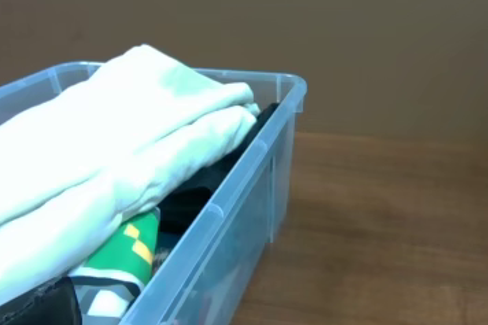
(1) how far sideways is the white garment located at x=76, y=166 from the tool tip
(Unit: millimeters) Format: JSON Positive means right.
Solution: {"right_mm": -144}
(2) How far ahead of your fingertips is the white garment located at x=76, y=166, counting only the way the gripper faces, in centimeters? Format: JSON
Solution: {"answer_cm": 17.2}
